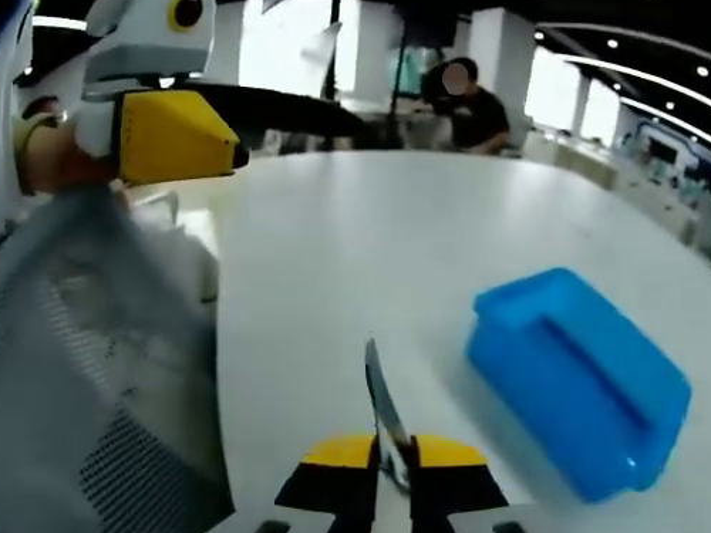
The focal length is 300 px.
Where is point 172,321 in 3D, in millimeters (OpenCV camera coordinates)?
(-138, 38, 193)

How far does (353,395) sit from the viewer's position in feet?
0.600

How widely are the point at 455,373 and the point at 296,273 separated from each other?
0.175m

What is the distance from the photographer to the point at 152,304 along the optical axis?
0.178 metres

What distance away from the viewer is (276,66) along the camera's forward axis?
3.177 meters

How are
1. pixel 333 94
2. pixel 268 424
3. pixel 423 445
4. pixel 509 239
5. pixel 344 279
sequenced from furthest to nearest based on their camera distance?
pixel 333 94, pixel 509 239, pixel 344 279, pixel 268 424, pixel 423 445

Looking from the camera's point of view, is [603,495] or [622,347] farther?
[622,347]

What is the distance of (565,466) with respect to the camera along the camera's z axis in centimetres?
12.2

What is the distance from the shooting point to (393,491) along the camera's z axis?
13.0cm

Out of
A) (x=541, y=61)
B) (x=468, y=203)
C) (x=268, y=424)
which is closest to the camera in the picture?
(x=268, y=424)

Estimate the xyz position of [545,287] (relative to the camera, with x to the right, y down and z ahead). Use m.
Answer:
(0.159, 0.016, 0.217)

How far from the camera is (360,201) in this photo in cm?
45.3

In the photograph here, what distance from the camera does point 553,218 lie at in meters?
0.468

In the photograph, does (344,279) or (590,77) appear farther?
(590,77)

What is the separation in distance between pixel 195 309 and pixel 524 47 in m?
4.128

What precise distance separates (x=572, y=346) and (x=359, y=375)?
0.190m

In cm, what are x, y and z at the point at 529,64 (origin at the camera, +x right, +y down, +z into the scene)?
(204.5, -259.8, 265.2)

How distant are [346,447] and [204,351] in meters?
0.176

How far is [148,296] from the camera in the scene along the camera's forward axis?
176mm

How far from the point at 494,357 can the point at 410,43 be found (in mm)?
1935

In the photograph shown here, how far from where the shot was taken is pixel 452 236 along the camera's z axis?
0.369 metres

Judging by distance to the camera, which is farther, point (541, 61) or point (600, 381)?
point (541, 61)

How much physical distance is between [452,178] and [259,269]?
460mm
